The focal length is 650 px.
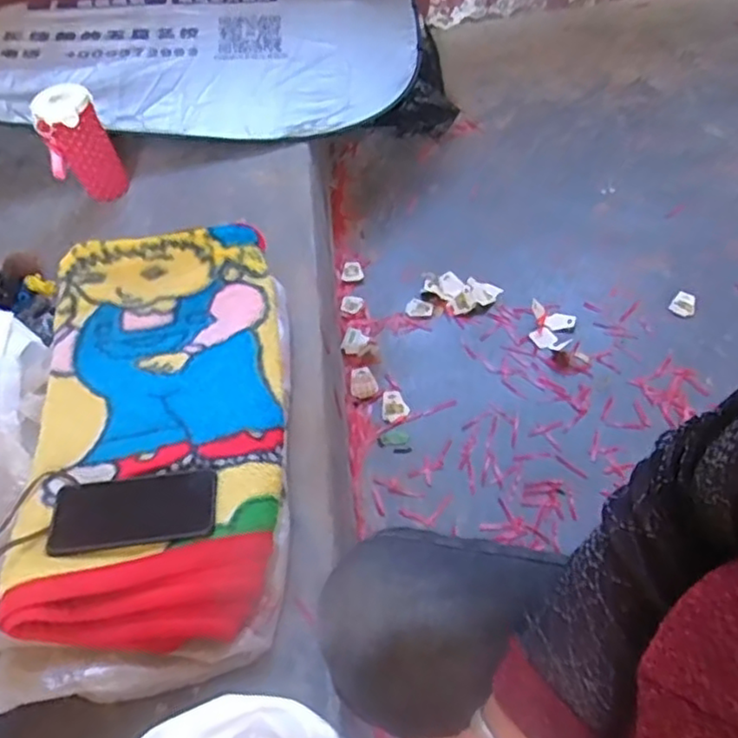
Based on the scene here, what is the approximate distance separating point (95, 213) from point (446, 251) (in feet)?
2.231

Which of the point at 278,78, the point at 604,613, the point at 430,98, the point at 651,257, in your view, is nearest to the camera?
the point at 604,613

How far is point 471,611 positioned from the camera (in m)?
0.474

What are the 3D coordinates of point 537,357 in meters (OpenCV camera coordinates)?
(0.299, -0.021, 1.127)

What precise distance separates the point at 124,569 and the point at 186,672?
0.121 metres

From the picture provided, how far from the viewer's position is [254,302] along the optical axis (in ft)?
2.992

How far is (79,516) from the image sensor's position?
2.402 feet

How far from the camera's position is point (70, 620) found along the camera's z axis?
66.4 cm

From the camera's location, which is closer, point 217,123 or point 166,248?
point 166,248

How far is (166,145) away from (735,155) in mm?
1258

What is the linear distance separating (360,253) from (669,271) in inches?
24.83

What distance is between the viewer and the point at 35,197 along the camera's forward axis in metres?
1.327

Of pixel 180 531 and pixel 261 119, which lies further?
pixel 261 119

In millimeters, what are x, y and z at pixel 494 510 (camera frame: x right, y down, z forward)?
(190, 211, 968)

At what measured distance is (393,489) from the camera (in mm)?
1009

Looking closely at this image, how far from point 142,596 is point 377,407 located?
0.517 meters

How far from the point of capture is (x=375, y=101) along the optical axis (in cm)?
141.6

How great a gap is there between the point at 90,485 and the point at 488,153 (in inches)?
48.01

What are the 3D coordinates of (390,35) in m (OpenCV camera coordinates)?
(0.054, -0.787, 1.525)

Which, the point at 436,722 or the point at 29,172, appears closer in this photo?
the point at 436,722

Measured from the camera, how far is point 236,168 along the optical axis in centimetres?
131.7

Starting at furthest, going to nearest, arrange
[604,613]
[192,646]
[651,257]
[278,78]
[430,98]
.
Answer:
[430,98] > [278,78] > [651,257] > [192,646] > [604,613]

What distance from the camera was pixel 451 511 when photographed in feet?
3.216
